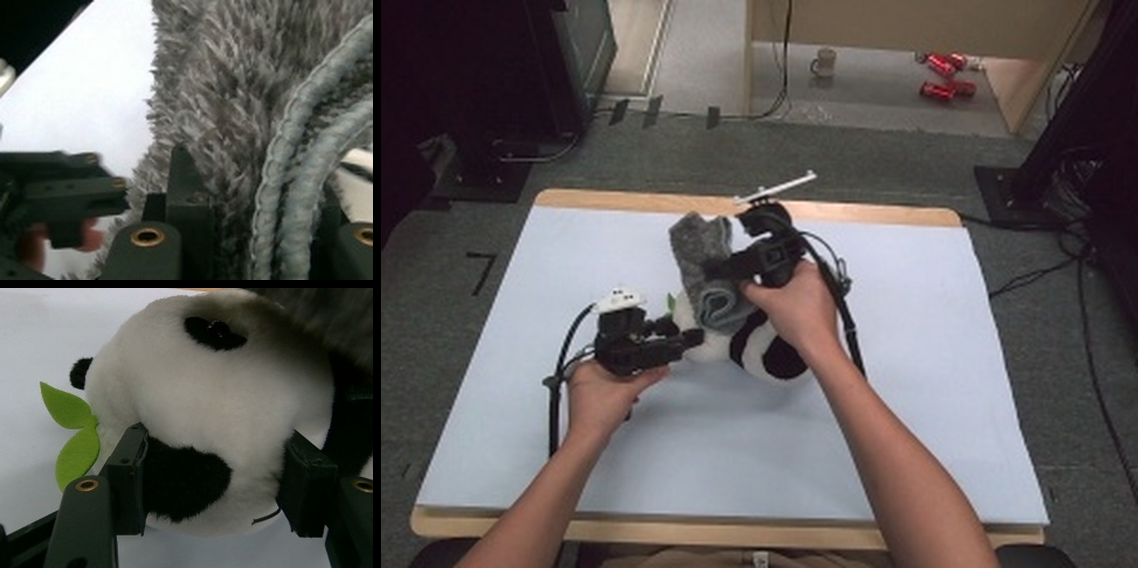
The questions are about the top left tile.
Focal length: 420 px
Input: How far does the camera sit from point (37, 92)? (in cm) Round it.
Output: 41 centimeters
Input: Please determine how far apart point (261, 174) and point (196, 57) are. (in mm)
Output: 30 millimeters
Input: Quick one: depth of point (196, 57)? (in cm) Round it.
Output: 9 centimeters
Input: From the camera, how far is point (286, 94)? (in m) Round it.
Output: 0.09 meters
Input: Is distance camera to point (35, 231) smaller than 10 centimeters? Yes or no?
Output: No
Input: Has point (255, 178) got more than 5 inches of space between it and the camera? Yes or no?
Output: No
